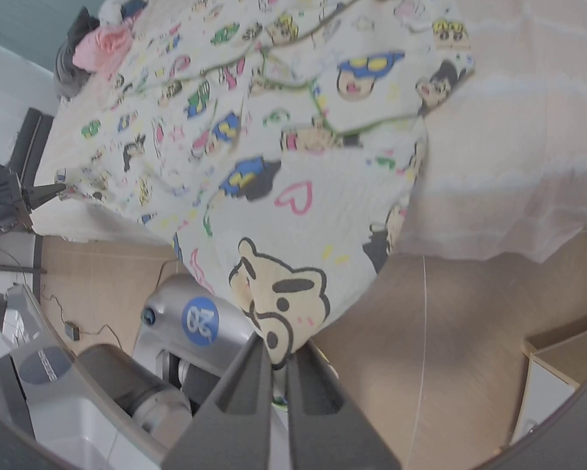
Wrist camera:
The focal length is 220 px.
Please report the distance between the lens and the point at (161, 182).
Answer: ~24.2 cm
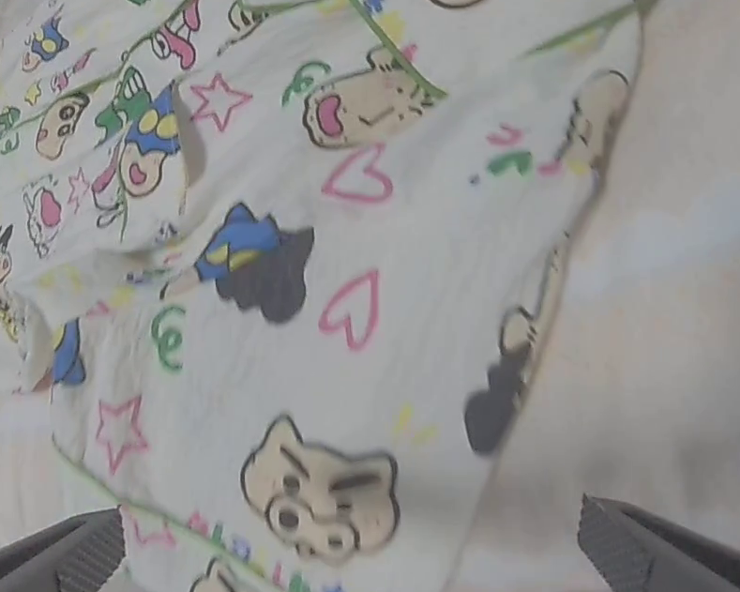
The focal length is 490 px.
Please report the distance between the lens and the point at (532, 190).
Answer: ~11.9 cm
